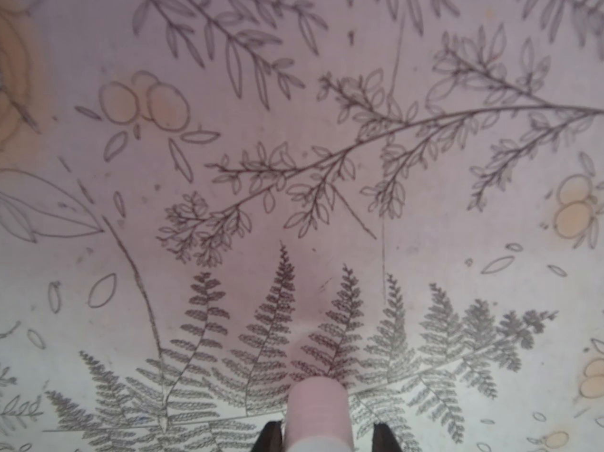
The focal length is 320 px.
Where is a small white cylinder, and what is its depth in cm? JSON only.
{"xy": [320, 434], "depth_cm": 8.2}
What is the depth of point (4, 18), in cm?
6.2
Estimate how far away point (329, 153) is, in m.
0.07
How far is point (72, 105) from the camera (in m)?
0.07
